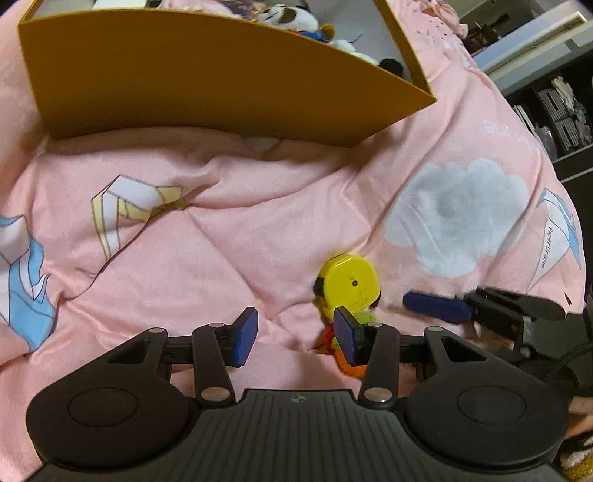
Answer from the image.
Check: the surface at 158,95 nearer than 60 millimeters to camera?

nope

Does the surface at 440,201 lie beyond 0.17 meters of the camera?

yep

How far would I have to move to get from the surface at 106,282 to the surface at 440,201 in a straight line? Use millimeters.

260 millimeters

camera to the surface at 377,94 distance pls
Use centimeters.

17.7 centimeters

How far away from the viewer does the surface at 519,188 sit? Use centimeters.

20.0 centimeters

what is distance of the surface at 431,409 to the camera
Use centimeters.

4.9 centimeters

